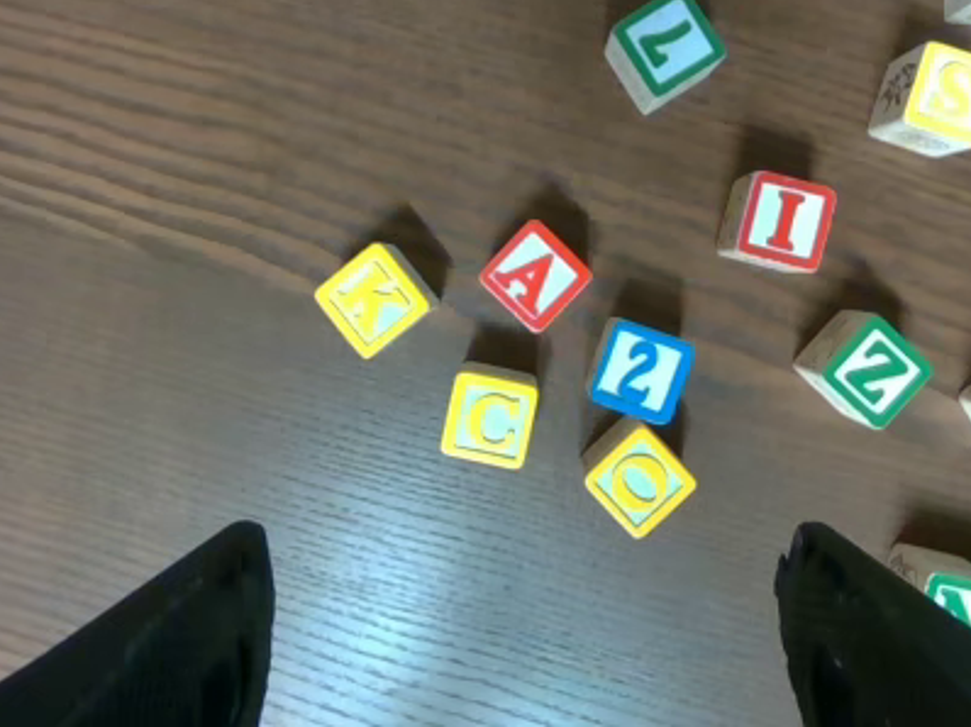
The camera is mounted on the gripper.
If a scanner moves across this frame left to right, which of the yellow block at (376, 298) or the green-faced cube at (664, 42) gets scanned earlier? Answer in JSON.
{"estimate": "the yellow block"}
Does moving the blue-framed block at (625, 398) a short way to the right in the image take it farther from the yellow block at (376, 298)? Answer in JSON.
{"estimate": "yes"}
